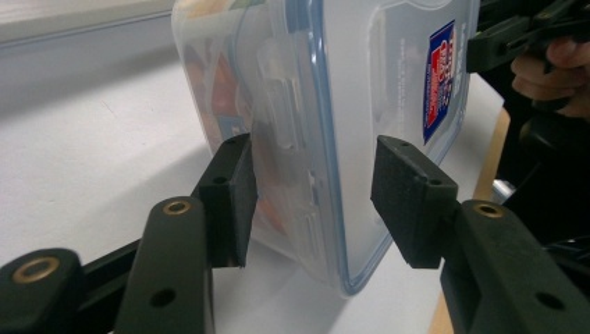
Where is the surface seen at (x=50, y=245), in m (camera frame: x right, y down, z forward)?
(-0.097, 0.031, 0.118)

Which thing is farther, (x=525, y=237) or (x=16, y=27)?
(x=16, y=27)

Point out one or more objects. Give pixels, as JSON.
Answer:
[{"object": "container", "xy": [327, 131]}]

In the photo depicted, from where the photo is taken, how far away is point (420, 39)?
0.162 m

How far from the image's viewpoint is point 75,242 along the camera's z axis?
0.122 m

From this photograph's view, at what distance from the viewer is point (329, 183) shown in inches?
3.93

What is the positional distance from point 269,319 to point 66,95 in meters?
0.151

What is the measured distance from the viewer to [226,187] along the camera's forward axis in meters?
0.079

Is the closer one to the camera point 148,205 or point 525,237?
point 525,237

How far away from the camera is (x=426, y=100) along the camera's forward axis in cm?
18.6

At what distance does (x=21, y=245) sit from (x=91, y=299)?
8.1cm

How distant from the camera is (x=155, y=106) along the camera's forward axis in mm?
174

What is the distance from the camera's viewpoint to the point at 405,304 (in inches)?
7.08

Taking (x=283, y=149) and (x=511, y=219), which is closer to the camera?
(x=511, y=219)

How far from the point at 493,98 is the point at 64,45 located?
519 millimetres

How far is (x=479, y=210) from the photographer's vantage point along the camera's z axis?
70mm

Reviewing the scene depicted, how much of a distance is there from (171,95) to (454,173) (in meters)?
0.254

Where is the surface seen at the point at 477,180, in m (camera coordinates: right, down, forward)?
(0.185, 0.013, 0.303)
